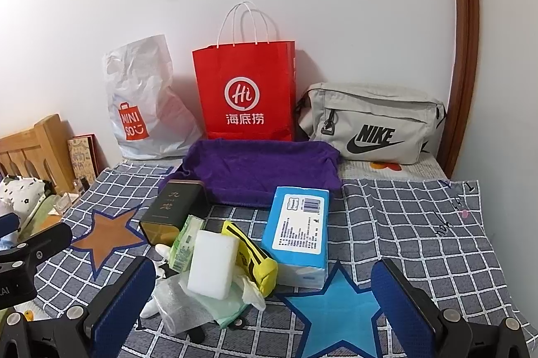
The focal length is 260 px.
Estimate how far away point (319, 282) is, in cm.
32.0
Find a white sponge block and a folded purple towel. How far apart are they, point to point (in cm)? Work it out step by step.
White sponge block: pixel (212, 264), depth ~ 29.4 cm
Folded purple towel: pixel (263, 167), depth ~ 58.6 cm
Gap across the image ~ 15.0 cm
Depth gap = 58.6 - 29.4 = 29.2 cm
Distance = sqrt(gap across the image**2 + depth gap**2) = sqrt(15.0**2 + 29.2**2) = 32.8 cm
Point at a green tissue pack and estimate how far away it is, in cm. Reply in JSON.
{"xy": [186, 242], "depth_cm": 30.4}
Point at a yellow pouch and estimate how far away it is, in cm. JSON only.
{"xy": [254, 256], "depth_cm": 29.7}
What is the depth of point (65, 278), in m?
0.332
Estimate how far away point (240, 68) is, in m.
0.540
